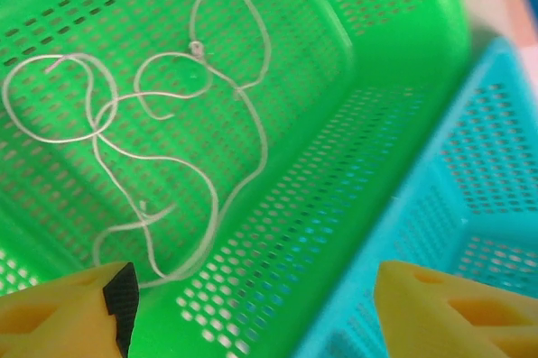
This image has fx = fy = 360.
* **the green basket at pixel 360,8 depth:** 31.6 centimeters
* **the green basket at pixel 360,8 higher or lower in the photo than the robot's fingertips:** higher
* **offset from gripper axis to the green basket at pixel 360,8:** 9.6 centimeters right, 4.7 centimeters up
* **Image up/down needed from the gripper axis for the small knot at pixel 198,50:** up
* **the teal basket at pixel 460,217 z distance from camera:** 42.4 centimeters
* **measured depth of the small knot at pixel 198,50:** 25.4 centimeters
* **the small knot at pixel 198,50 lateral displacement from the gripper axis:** 4.0 centimeters left
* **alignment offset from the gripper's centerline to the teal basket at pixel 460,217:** 25.1 centimeters right, 18.8 centimeters down
